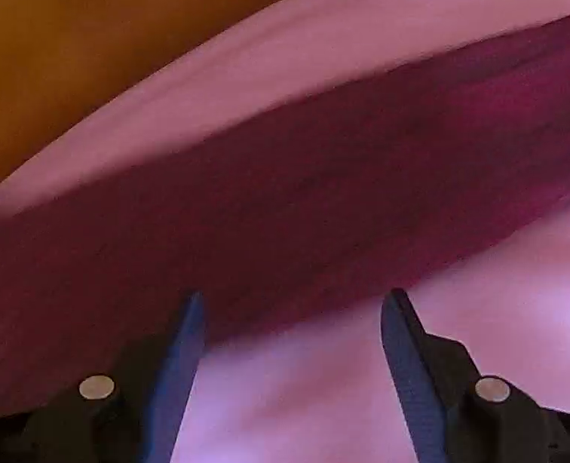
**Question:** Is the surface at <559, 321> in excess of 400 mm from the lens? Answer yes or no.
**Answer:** no

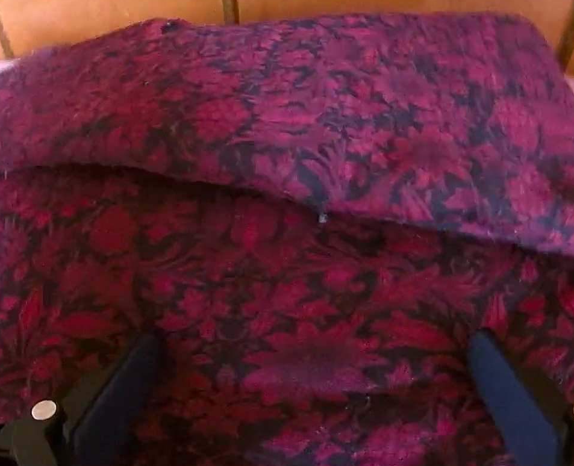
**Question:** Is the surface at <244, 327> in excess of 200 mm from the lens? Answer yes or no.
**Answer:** no

